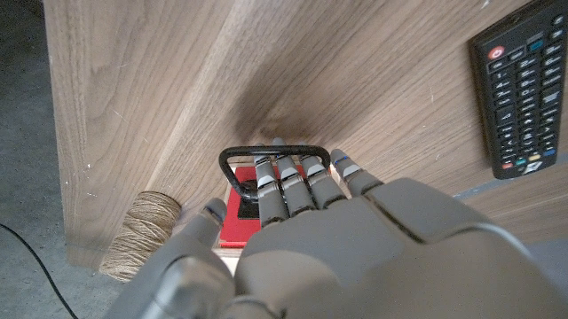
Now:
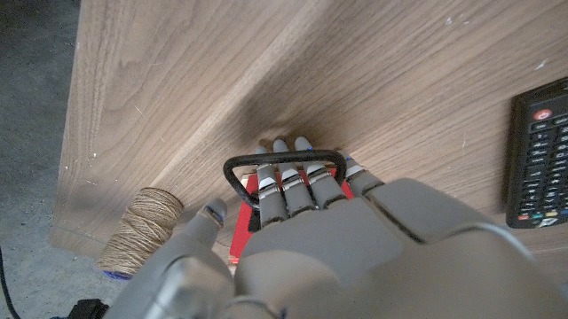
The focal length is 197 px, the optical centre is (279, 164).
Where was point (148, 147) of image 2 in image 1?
[135, 150]
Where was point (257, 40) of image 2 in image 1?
[209, 25]
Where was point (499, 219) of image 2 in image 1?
[489, 174]
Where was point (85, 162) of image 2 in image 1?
[82, 174]
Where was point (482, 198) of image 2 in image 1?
[465, 153]
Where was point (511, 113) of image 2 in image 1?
[470, 58]
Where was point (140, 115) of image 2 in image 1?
[121, 119]
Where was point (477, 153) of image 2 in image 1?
[447, 106]
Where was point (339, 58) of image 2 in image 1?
[289, 30]
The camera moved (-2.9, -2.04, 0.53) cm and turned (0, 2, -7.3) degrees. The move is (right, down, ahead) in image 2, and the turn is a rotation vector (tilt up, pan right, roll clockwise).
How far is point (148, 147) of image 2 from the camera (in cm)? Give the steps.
Match in image 1: (135, 150)
Lens distortion: small
With the camera's turn undone = (135, 150) rotated by (0, -2, 7.3) degrees = (127, 131)
Disparity in x = 127 - 148 = -21 px
Pixels from centre = 127 - 279 = -152 px
Depth = (focal length × move right - pixels from centre × move ahead) / disparity = (197 × (-2.9) - (-152) × 0.53) / (-21) = (-571.3 - (-80.56)) / (-21) = -490.74 / (-21) = 23.4 cm
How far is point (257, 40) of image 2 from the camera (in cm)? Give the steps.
Match in image 1: (209, 25)
Lens distortion: small, but non-square pixels can throw off triangulation
Depth by eye ≈ 14.0 cm
